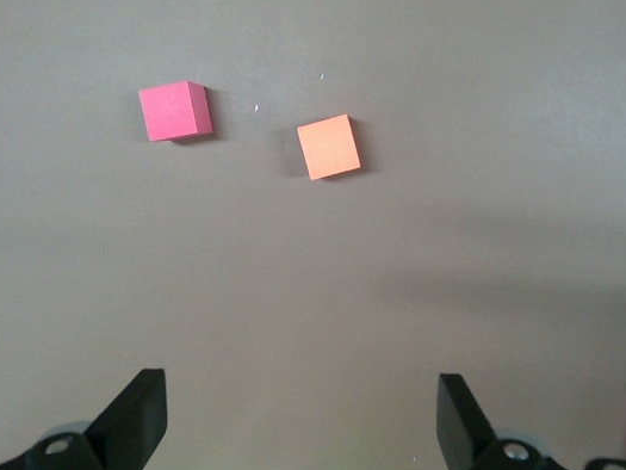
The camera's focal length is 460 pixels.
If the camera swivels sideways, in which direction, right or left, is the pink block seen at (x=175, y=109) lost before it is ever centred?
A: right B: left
A
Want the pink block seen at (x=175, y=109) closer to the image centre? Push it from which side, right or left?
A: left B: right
A
